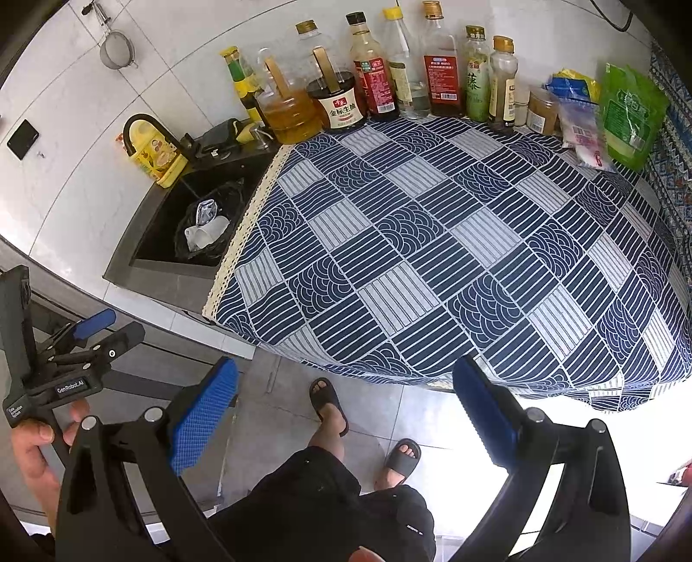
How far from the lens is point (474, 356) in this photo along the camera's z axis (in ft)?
0.85

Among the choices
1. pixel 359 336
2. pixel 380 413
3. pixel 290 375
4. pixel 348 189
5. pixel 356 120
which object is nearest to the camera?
pixel 359 336

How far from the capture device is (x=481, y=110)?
375 mm

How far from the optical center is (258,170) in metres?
0.60

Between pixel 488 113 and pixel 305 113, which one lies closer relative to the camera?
pixel 488 113

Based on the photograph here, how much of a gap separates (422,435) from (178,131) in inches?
58.86

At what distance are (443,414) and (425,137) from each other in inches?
40.70

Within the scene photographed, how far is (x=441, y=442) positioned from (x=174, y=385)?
1130 millimetres

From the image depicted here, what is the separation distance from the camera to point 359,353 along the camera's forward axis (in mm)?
302

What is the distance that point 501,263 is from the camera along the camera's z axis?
290 mm

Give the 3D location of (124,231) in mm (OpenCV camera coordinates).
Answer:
(-676, -171, 599)

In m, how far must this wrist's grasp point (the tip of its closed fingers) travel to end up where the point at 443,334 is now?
0.19

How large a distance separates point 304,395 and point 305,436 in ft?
0.68

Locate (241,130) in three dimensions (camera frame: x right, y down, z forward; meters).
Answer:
(-0.280, -0.435, 0.604)

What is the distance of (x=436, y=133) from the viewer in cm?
41.6

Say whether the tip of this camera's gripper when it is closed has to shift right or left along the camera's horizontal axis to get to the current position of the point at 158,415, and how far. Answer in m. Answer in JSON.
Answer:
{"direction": "left", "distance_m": 0.067}

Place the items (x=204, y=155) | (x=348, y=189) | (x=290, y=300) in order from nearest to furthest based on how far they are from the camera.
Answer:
(x=290, y=300)
(x=348, y=189)
(x=204, y=155)

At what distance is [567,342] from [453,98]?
0.46 metres

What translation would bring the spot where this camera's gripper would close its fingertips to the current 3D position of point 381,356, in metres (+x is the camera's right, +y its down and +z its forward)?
(0.043, 0.043, 0.164)

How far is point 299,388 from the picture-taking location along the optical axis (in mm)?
1214

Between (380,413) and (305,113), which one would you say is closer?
(305,113)

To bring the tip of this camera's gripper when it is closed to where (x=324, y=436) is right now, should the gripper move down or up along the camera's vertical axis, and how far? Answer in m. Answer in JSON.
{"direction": "down", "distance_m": 0.492}

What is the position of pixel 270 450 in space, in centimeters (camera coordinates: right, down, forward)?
(-36.7, 82.3, 111.8)

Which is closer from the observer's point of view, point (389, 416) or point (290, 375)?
point (389, 416)

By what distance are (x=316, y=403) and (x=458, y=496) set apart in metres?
0.79

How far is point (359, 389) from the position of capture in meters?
1.13

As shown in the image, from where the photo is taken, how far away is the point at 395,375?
305 millimetres
